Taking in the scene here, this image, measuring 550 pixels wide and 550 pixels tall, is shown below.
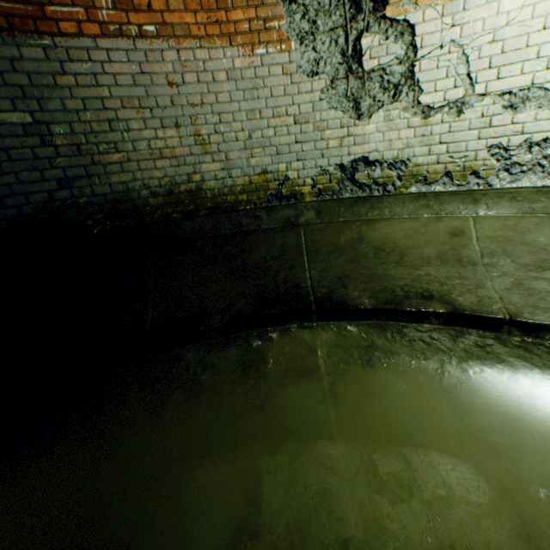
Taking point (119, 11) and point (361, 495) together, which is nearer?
point (361, 495)

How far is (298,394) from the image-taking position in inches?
58.8

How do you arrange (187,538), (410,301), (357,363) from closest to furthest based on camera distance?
(187,538) → (357,363) → (410,301)

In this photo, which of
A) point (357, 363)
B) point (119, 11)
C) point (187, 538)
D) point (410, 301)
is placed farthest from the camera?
point (119, 11)

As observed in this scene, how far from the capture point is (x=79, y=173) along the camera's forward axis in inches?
104

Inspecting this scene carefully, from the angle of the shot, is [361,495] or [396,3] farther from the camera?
[396,3]

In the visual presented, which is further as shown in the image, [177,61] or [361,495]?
[177,61]

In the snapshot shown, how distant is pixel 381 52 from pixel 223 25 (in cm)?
152

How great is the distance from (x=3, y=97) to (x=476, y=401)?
392 cm

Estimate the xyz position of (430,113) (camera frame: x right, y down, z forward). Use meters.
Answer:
(1.52, -1.58, 2.69)

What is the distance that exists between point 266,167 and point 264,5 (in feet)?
4.64

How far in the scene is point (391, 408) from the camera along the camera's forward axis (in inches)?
53.2

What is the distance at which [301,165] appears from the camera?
3148 mm

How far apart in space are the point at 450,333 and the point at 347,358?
2.43 feet

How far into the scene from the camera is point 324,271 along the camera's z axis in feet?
8.54

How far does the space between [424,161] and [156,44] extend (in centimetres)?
284

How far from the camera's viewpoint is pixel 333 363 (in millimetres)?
1696

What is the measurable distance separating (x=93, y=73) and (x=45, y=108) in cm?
52

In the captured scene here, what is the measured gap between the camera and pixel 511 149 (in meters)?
2.52

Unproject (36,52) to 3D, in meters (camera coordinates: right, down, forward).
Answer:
(-1.98, -1.84, 2.28)

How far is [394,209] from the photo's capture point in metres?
3.02

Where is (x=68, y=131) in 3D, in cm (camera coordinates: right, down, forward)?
(-190, -131, 252)

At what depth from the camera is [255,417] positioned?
54.7 inches
